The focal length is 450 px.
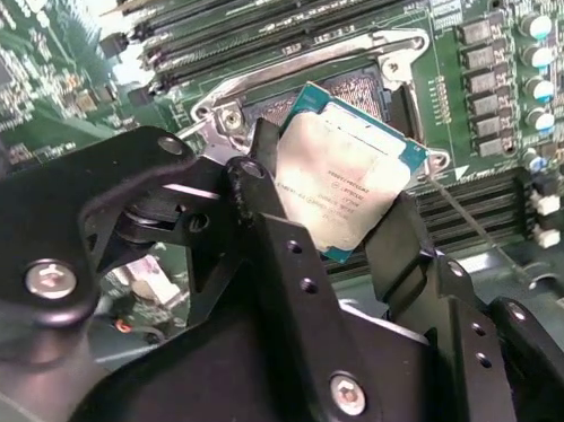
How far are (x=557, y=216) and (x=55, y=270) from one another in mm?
232

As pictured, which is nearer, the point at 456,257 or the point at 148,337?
the point at 456,257

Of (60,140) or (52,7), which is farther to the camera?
(60,140)

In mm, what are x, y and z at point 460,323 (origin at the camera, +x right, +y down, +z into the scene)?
(39, 24, 95)

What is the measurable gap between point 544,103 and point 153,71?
0.166m

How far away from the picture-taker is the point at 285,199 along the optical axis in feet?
0.477

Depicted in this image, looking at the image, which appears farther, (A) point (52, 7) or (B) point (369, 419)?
(A) point (52, 7)

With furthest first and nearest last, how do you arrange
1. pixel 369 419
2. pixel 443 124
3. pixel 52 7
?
pixel 443 124 → pixel 52 7 → pixel 369 419

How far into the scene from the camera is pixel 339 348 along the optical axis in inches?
2.80

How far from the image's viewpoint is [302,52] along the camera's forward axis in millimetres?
179

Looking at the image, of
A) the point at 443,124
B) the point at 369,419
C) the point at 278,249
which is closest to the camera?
the point at 369,419

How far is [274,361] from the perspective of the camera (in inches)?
2.81

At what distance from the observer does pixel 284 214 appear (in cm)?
10.5

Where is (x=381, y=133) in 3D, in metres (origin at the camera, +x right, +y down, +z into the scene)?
(0.032, -0.025, 0.140)

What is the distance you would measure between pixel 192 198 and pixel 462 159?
14.5 cm

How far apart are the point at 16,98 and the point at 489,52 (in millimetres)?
198

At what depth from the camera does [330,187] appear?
0.474ft

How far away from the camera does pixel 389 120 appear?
191mm

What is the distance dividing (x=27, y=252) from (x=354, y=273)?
19.3 centimetres

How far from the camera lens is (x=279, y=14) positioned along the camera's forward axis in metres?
0.170

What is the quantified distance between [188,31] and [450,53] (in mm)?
105

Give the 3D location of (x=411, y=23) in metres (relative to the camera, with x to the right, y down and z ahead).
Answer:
(0.051, -0.074, 0.172)

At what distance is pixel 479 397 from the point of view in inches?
3.02
